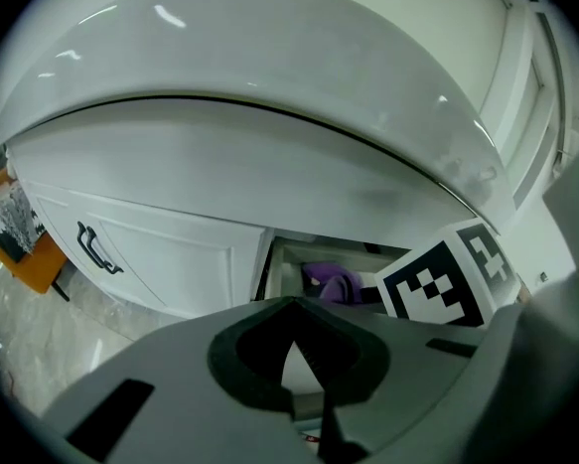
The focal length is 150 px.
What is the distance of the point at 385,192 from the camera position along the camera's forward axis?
106mm

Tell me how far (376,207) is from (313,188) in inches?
2.40

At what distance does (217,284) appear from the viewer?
0.697 ft

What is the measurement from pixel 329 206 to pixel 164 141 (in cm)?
12.8

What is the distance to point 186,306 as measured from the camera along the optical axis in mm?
311

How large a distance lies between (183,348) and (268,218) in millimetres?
102

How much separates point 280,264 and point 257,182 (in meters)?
0.131

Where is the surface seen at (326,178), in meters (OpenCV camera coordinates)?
(0.025, -0.037, 0.098)

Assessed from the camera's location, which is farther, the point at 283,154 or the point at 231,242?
the point at 231,242

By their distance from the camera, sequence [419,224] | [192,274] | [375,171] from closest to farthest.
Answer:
[375,171] < [419,224] < [192,274]

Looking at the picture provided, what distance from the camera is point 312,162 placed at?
9.0 centimetres

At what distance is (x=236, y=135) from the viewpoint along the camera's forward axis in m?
0.076

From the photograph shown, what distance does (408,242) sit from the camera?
0.159m

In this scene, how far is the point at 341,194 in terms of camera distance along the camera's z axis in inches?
4.25

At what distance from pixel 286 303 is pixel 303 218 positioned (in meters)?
0.068

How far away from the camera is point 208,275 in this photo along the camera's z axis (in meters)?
0.193

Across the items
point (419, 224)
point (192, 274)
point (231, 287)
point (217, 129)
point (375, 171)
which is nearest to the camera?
point (217, 129)

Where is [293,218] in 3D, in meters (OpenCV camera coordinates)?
(0.003, -0.012, 0.124)

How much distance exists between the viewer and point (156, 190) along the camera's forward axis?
0.097 meters

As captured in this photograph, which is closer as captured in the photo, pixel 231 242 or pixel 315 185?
pixel 315 185

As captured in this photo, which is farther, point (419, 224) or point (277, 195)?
point (419, 224)

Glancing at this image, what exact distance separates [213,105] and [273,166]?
0.051 metres

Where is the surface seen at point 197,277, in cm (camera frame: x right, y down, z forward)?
(-13.7, 6.9, 19.9)
